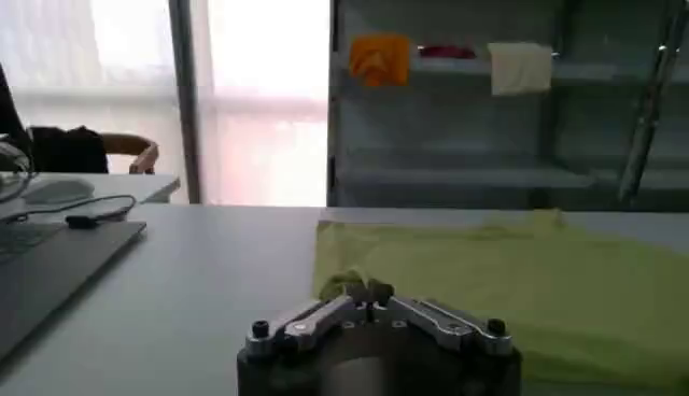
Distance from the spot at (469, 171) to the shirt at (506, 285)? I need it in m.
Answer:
0.880 meters
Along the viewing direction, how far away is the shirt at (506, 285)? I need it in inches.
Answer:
16.2 inches
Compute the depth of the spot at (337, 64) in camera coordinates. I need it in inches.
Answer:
44.7 inches
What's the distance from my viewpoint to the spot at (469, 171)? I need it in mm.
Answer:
1233 millimeters
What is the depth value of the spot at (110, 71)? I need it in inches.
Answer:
65.4 inches
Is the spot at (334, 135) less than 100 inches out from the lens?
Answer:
yes
